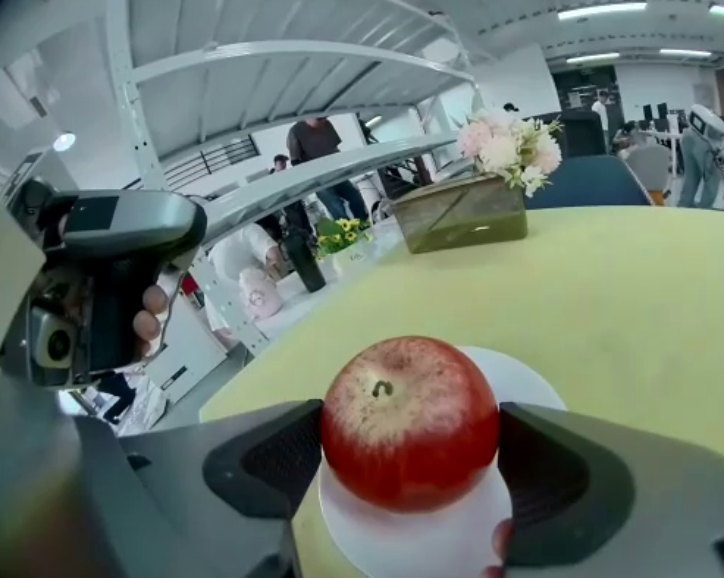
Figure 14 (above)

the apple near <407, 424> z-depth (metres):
0.06
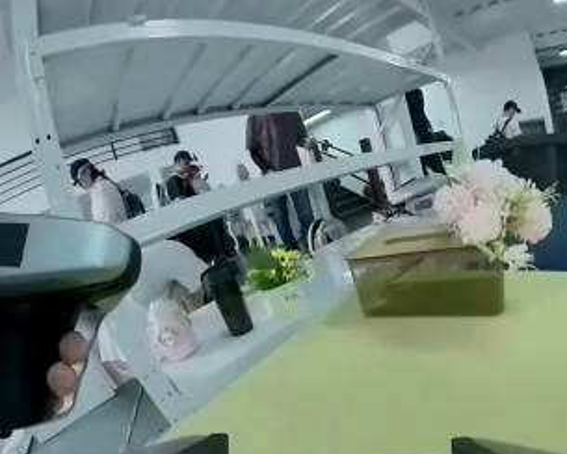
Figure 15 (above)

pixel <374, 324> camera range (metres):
0.38
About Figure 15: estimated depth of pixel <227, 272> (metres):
0.74
